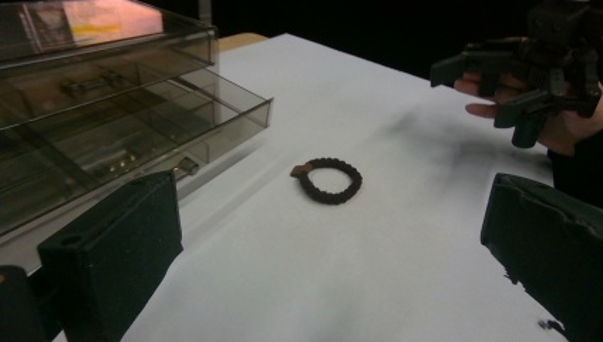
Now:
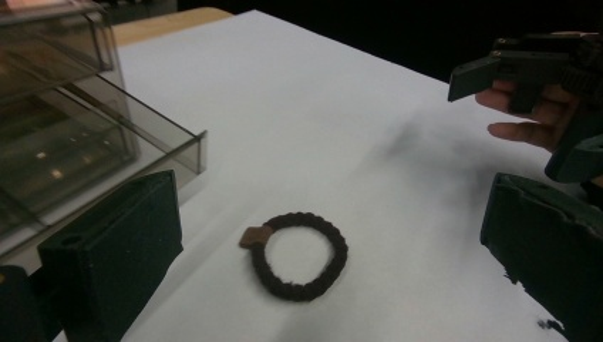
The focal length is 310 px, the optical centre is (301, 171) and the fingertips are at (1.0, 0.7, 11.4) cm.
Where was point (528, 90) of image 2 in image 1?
[490, 79]
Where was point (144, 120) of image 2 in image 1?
[229, 94]
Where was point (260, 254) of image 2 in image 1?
[305, 177]
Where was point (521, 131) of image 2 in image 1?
[490, 111]
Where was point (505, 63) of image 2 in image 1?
[471, 60]
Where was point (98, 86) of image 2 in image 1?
[202, 75]
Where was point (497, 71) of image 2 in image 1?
[465, 66]
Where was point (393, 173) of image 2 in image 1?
[396, 142]
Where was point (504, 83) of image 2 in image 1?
[472, 74]
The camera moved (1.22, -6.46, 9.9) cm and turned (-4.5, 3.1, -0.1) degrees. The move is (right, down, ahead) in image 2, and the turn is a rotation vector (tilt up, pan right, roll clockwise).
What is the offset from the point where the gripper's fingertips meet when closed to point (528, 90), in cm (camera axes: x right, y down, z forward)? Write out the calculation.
Match in image 1: (490, 79)
Lens distortion: small
Corrected for the turn = (490, 79) rotated by (4.5, -3.1, 0.1) degrees = (472, 55)
Disparity in x = 472 − 528 = -56 px
Pixels from centre = 472 − 301 = 171 px
Depth = (focal length × move right − pixels from centre × move ahead) ÷ disparity = (310 × 1.22 − 171 × 9.9) ÷ (-56) = (378.2 − 1692.9) ÷ (-56) = -1314.7 ÷ (-56) = 23.5 cm
Right of the camera ≈ 17.4 cm
Down from the camera ≈ -6.2 cm
Offset = (right, down, depth) − fingertips = (17.4, -6.2, 23.5) − (1.0, 0.7, 11.4) = (16.4, -6.9, 12.1) cm
Between the fingers? no
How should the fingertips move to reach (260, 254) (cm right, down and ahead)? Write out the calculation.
Match in image 1: (305, 177)
Lens distortion: small
Corrected for the turn = (305, 177) rotated by (4.5, -3.1, 0.1) degrees = (288, 153)
Disparity in y = 153 − 254 = -101 px
Pixels from centre = 153 − 171 = -18 px
Depth = (focal length × move down − pixels from centre × move ahead) ÷ disparity = (310 × (-6.46) − (-18) × 9.9) ÷ (-101) = (-2002.6 − (-178.2)) ÷ (-101) = -1824.4 ÷ (-101) = 18.1 cm
Right of the camera = (x − centre x) × depth ÷ focal length = (260 − 301) × 18.1 ÷ 310 = -2.4 cm
Down from the camera = (y − centre y) × depth ÷ focal length = (254 − 171) × 18.1 ÷ 310 = 4.8 cm
Offset = (right, down, depth) − fingertips = (-2.4, 4.8, 18.1) − (1.0, 0.7, 11.4) = (-3.4, 4.1, 6.7) cm
Between the fingers? no
